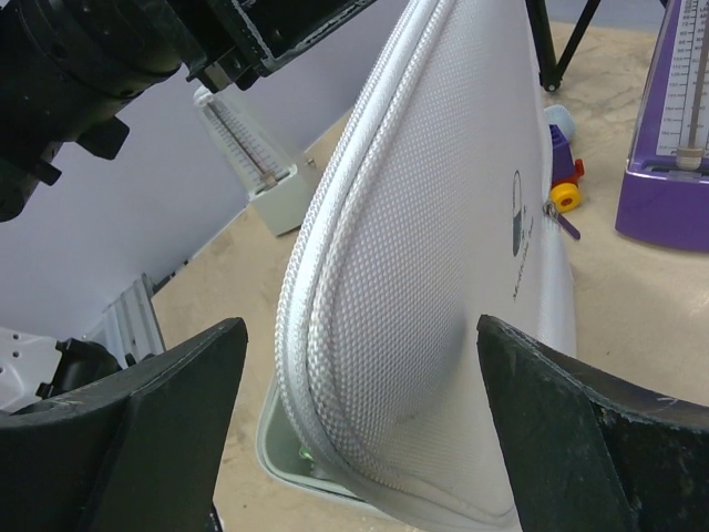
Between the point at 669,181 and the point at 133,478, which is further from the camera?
the point at 669,181

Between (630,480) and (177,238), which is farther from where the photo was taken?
(177,238)

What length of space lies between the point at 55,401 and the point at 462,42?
6.15 inches

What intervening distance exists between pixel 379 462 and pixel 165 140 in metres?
0.67

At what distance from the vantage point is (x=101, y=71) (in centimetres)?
18.1

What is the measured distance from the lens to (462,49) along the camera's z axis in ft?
0.50

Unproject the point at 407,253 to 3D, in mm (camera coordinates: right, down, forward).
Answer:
(13, -6, 127)

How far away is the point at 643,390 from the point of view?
3.23 inches

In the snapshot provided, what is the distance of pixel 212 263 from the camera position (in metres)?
0.67

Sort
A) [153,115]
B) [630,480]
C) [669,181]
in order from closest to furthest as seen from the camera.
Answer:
[630,480], [669,181], [153,115]

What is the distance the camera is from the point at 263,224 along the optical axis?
65.8 centimetres

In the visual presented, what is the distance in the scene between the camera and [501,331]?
0.12 meters

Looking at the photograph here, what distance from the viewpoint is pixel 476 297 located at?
0.16 meters

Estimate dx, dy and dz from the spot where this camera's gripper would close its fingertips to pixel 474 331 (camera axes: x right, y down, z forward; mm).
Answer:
(41, 3, 7)

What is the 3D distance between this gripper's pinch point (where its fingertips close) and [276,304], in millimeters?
414

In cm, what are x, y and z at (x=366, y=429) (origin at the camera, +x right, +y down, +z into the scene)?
(0.1, 4.1, 11.5)

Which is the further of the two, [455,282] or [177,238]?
[177,238]

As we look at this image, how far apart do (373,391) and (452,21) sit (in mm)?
125

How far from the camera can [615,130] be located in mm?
440

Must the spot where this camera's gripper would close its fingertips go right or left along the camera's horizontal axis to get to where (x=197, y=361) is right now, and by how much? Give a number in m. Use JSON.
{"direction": "left", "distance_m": 0.039}

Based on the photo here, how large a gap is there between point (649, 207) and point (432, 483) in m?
0.30

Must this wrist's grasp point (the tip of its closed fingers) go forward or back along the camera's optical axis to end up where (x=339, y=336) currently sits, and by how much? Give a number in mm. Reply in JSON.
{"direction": "back", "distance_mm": 41}

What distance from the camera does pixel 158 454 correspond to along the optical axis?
0.283 ft

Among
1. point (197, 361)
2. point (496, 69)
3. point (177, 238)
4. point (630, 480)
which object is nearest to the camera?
point (630, 480)

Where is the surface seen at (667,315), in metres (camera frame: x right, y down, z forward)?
(0.230, 0.032, 0.326)

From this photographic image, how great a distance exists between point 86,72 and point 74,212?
0.56 m

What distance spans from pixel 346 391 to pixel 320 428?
0.01m
